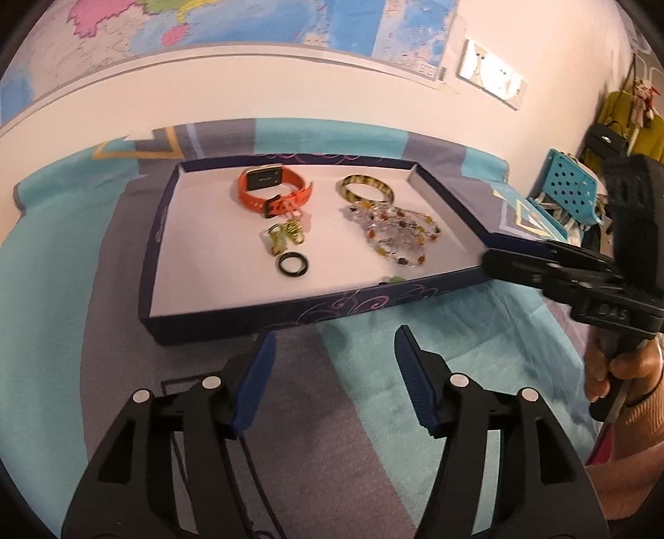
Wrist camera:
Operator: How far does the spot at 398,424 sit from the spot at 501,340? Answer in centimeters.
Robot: 12.1cm
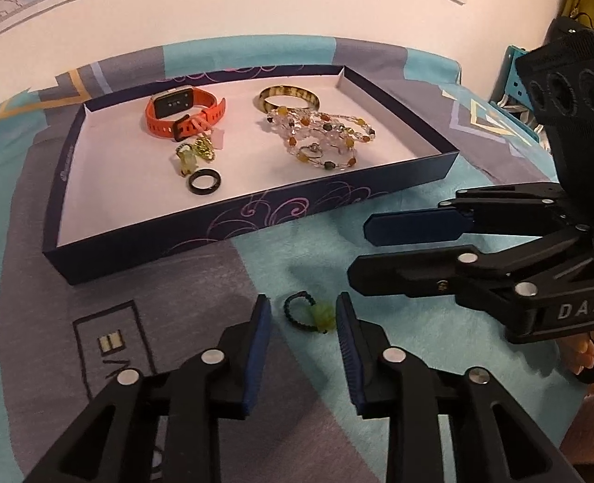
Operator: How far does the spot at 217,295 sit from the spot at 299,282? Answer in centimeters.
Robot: 4.3cm
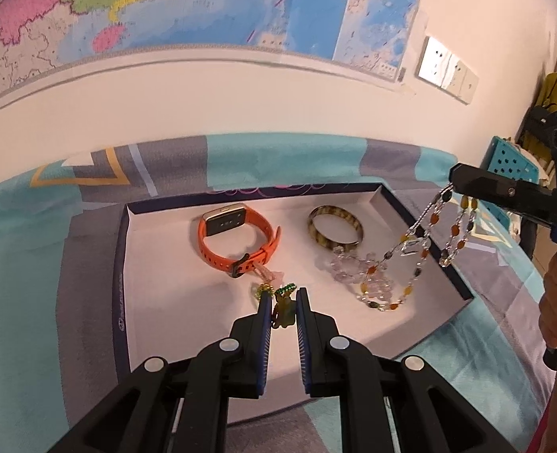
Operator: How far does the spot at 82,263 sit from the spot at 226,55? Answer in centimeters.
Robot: 25.8cm
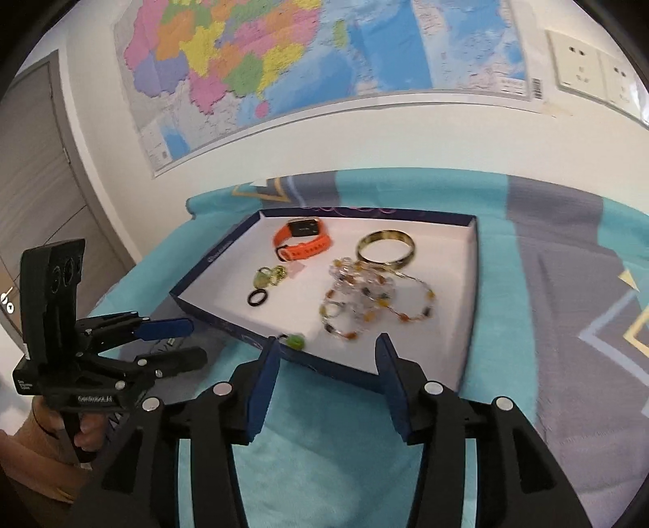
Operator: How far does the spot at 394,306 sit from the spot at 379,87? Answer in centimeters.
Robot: 28.4cm
